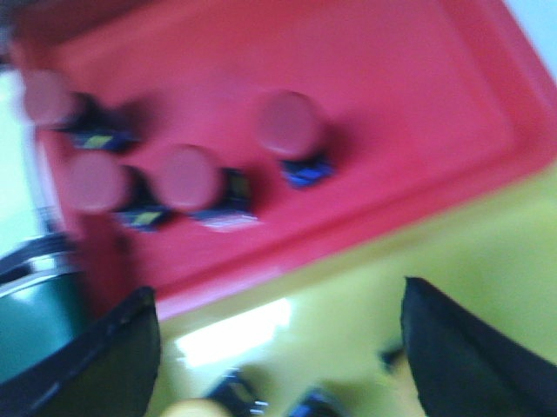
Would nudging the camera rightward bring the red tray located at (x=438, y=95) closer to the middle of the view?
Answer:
Yes.
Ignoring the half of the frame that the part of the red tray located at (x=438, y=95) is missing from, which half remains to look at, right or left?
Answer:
Right.
